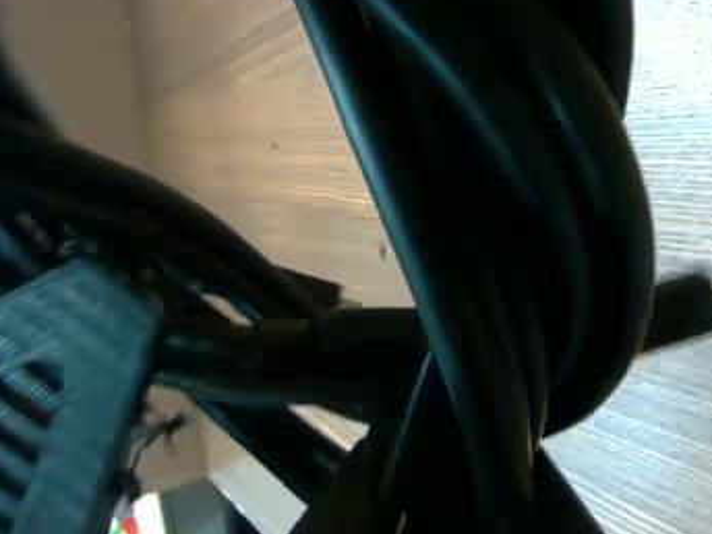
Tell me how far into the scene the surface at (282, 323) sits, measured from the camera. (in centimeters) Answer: The surface at (282, 323) sits about 11.1 centimeters away.
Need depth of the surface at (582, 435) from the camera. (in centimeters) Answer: 32.5 centimeters or so.
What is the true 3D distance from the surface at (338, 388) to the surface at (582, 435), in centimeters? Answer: Approximately 25.5 centimeters.
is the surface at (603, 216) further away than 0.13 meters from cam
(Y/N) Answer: N.
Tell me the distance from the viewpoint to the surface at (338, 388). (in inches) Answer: Maybe 4.2 inches.
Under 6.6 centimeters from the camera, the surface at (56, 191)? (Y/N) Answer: N.
